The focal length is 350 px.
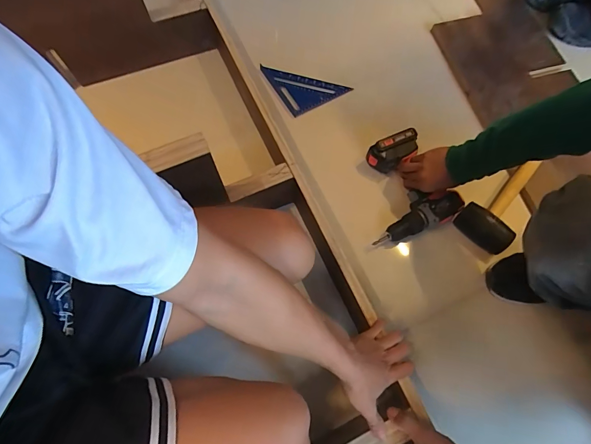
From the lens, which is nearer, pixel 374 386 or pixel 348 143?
pixel 374 386

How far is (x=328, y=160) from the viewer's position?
86.3 cm

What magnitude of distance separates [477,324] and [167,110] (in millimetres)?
873

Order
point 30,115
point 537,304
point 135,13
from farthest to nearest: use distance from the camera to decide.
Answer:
point 135,13
point 537,304
point 30,115

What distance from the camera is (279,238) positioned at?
46.0 centimetres

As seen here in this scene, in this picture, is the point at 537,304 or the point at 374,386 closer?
the point at 374,386

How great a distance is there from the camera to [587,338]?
63.8 cm

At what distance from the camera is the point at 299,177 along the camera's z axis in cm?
69.6

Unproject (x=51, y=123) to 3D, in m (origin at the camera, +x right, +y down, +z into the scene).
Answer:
(-0.140, -0.056, 0.203)

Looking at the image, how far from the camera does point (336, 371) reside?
0.46 m

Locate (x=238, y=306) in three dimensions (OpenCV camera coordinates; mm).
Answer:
(-57, 83, 341)

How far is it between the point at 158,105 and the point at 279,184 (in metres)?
0.42

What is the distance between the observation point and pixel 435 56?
92.2 centimetres

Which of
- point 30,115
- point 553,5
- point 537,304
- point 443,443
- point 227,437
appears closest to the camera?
point 30,115

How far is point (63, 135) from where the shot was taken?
0.686ft

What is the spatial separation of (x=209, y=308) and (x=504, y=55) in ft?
3.16

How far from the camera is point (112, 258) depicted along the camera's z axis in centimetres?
24.6

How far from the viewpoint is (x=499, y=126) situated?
57.0 centimetres

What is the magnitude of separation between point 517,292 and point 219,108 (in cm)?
79.9

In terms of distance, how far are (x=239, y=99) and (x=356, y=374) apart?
704 mm

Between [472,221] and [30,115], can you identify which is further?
[472,221]

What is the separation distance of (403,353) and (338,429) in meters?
0.21

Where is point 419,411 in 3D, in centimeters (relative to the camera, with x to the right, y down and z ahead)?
(20.0, 30.5, 54.2)
